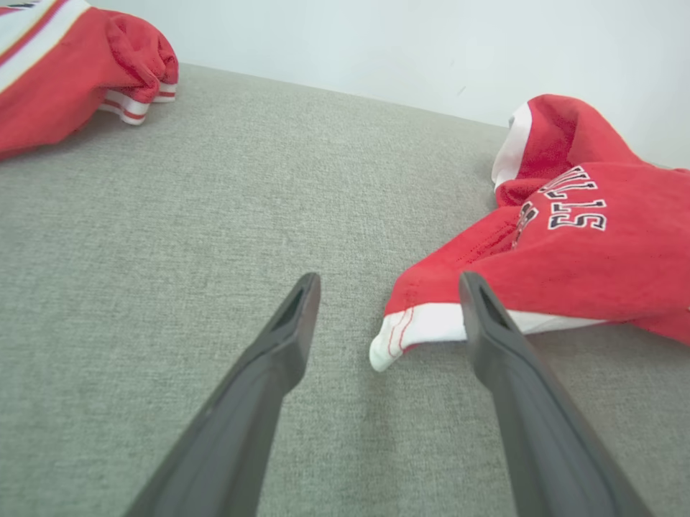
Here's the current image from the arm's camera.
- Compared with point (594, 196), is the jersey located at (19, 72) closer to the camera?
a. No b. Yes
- a.
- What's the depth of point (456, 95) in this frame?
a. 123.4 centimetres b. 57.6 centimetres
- b.
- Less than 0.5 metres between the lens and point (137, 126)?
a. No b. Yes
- b.
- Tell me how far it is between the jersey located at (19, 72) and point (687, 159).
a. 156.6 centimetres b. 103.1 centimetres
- b.
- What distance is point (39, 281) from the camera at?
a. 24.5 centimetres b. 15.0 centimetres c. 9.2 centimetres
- b.
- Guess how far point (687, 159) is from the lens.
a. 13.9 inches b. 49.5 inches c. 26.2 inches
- c.
